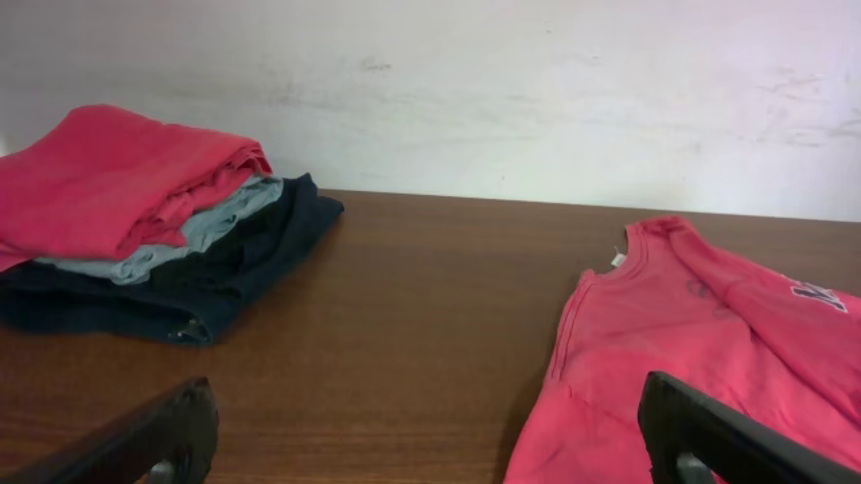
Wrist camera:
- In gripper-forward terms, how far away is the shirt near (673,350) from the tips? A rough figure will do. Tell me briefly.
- I'd say 22 cm.
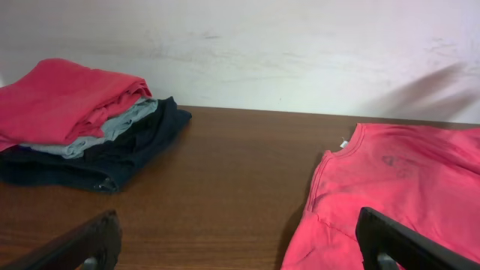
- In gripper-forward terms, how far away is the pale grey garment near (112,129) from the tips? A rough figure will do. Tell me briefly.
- I'd say 29 cm.
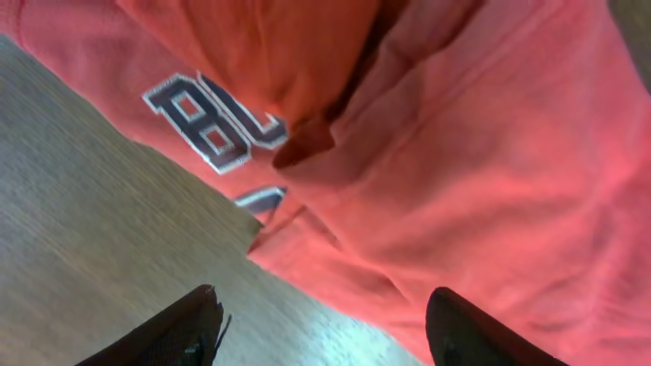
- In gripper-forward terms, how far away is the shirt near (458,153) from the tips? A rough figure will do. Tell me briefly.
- I'd say 4 cm.
